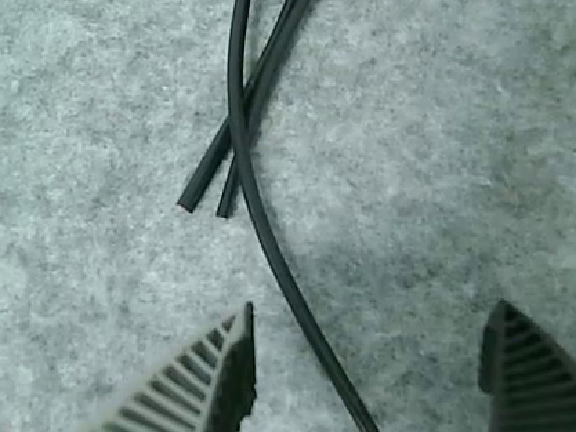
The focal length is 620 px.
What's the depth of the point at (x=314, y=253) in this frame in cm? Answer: 16.4
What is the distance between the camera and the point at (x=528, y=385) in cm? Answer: 9.7
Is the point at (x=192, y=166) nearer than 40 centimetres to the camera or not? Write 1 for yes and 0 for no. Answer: 1
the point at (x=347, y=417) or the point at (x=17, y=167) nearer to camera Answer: point at (x=347, y=417)
